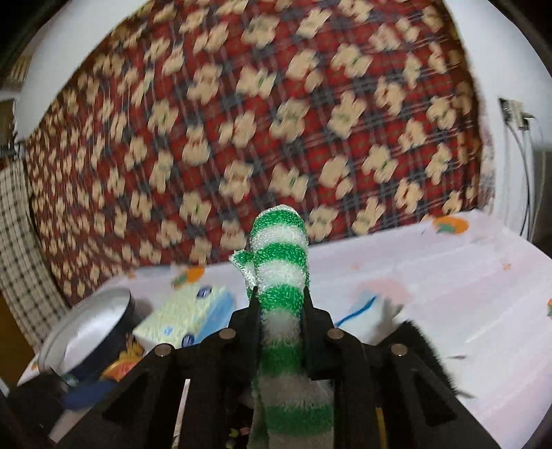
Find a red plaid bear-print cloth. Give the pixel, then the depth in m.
column 259, row 137, 0.347 metres
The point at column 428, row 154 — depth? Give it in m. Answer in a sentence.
The depth of the point at column 428, row 154 is 0.338 metres.
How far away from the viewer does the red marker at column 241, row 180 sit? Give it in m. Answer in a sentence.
I can't see the red marker here.
